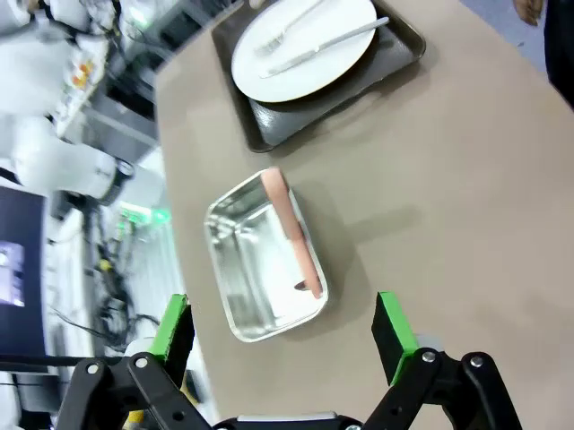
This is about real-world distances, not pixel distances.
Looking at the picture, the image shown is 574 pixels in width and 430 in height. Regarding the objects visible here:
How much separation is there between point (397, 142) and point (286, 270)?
0.207 meters

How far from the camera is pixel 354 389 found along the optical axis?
12.55 inches

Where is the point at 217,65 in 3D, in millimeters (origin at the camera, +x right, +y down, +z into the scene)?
(-141, -310, 592)

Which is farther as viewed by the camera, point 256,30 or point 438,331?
point 256,30

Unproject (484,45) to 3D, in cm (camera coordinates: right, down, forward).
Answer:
(26.1, -23.3, 33.2)

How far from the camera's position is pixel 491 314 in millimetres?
268

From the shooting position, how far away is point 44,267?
0.836 meters

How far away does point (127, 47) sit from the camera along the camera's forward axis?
135.6 cm

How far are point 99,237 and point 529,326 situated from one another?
1077 millimetres

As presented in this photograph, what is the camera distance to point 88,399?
71 millimetres

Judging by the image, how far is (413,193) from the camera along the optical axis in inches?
13.53

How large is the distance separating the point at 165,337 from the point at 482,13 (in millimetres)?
1718

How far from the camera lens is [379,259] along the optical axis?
0.345m

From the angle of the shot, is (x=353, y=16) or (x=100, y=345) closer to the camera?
(x=353, y=16)

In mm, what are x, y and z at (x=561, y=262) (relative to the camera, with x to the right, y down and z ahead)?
(273, 42, 240)

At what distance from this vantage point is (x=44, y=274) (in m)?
0.826

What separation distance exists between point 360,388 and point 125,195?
2.183 ft

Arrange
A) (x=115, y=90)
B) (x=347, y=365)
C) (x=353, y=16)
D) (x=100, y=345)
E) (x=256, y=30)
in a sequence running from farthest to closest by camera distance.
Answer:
(x=115, y=90), (x=100, y=345), (x=256, y=30), (x=353, y=16), (x=347, y=365)

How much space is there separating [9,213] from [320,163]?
1.025 metres

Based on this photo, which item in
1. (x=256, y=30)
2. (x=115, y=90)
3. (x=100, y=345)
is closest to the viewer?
(x=256, y=30)

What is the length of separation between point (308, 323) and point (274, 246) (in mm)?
109

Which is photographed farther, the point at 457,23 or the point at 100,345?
the point at 100,345

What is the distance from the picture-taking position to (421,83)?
1.208 feet
